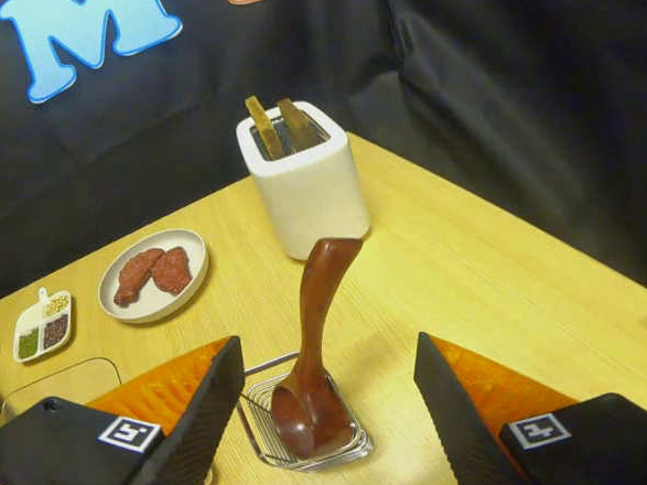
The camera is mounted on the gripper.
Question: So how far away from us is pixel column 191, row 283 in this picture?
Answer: 45 centimetres or so.

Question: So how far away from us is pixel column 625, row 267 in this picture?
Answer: 61 centimetres or so.

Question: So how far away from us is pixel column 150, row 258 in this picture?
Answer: 53 centimetres or so.

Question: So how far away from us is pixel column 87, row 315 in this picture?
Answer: 48 centimetres or so.

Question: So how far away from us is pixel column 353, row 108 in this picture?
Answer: 86 centimetres or so.

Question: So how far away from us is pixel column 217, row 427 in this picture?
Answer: 11 centimetres or so.

